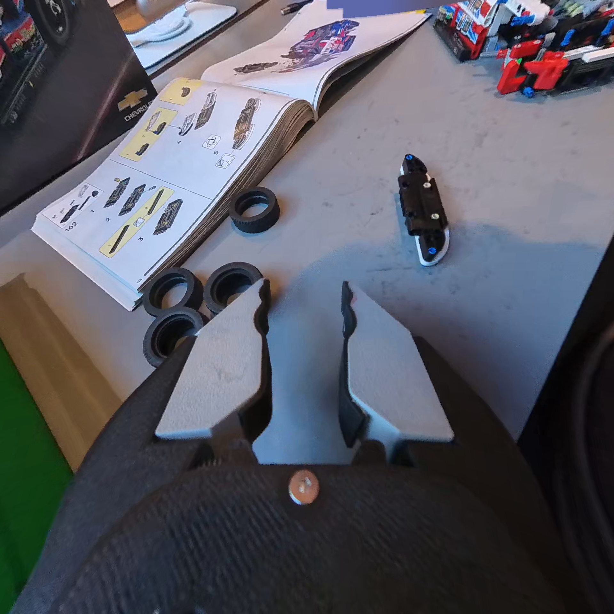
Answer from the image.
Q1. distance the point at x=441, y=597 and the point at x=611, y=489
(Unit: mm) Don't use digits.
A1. one hundred ninety-six millimetres

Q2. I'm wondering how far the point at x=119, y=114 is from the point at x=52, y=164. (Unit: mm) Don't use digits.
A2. one hundred millimetres

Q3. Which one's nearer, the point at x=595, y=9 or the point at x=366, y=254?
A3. the point at x=366, y=254

